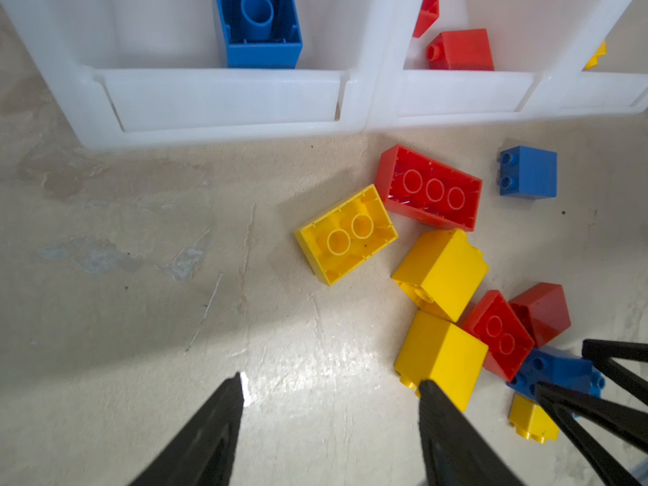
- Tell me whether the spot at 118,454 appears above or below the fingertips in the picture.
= below
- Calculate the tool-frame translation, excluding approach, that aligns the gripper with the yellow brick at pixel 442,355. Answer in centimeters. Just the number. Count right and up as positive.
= (6.3, -3.8)
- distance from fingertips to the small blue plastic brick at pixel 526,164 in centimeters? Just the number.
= 20.2
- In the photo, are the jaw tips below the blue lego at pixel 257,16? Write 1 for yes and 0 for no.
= 1
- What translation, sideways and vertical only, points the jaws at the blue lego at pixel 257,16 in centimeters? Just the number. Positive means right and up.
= (-3.0, 11.2)
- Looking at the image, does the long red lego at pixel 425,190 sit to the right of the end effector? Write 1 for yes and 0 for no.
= 1
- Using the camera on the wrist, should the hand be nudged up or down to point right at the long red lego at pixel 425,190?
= up
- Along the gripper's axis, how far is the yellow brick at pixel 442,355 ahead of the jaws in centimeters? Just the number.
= 5.1
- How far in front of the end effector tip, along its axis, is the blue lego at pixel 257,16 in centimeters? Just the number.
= 8.7
